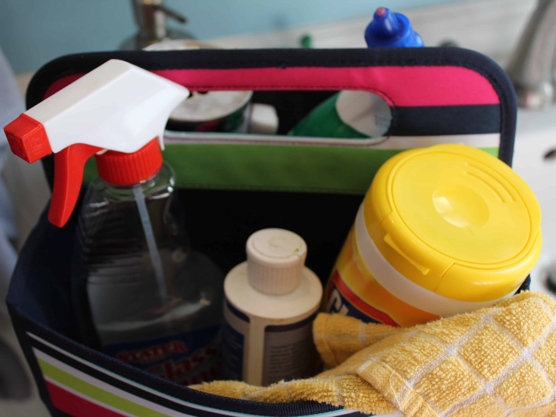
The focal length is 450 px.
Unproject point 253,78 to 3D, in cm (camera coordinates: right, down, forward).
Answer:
(-2, -9, 30)

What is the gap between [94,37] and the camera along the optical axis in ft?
1.81

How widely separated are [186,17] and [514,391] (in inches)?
21.4

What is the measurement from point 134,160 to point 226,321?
133 mm

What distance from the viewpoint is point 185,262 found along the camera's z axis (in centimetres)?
39

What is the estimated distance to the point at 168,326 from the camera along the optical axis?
370 millimetres

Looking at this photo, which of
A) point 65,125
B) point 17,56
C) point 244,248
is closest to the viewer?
point 65,125

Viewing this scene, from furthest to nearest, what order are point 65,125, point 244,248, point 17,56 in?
point 17,56, point 244,248, point 65,125

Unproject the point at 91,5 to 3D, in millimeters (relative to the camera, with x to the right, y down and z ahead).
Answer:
(-218, -237, 525)

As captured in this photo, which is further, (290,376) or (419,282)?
(290,376)

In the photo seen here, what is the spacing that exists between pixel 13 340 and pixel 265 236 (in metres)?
0.44

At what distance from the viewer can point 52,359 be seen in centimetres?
26

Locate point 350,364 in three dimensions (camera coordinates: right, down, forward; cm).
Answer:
(4, 9, 26)

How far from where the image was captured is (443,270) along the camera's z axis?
0.77ft

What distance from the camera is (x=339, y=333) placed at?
0.29 metres

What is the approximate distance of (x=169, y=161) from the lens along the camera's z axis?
35 cm

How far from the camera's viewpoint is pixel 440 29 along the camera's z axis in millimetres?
665

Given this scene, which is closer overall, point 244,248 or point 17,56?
point 244,248

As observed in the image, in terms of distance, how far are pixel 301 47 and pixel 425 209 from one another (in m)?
0.21

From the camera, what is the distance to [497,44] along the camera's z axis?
70cm

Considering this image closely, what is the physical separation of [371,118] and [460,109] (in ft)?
0.22

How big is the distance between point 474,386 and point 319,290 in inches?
4.9

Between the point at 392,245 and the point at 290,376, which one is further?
the point at 290,376
